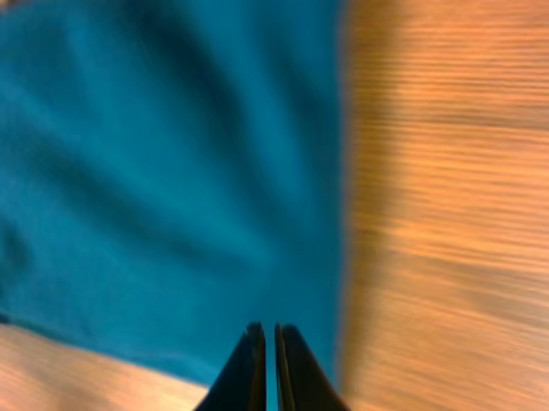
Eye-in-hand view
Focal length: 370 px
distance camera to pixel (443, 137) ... 13.1 cm.
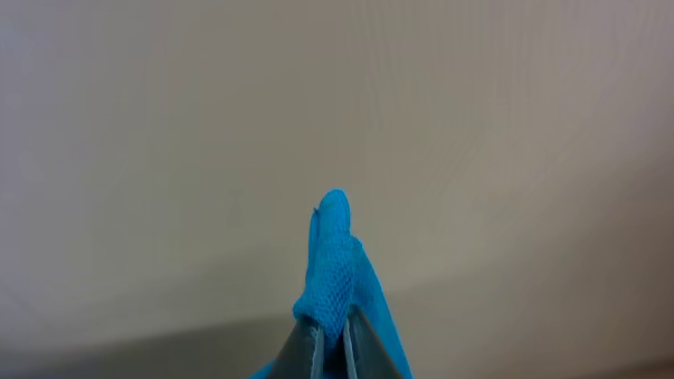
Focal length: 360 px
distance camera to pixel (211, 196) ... 27.7 cm.
